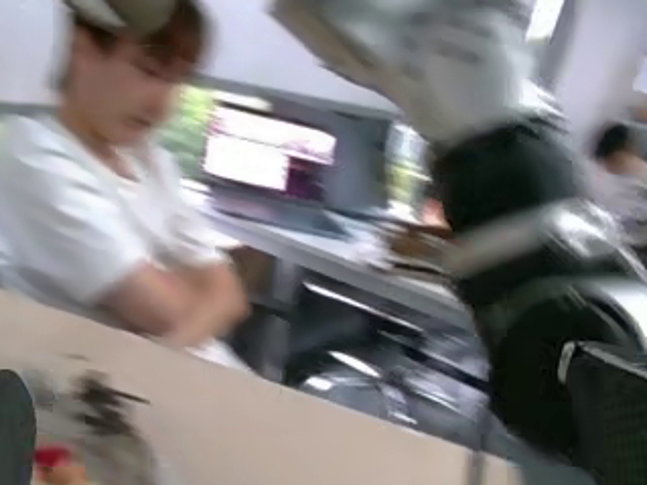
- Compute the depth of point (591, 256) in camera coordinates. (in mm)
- In this image, the depth of point (591, 256) is roughly 317 millimetres.
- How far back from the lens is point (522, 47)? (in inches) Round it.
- Point (522, 47) sits 13 inches from the camera.
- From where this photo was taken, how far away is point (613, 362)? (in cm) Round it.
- Point (613, 362) is at a depth of 10 centimetres.
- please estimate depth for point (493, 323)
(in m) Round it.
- Looking through the camera, point (493, 323) is about 0.32 metres away.
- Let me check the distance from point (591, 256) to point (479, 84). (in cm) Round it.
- From point (591, 256) to point (479, 84) it is 8 centimetres.
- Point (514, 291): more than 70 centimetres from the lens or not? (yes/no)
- no
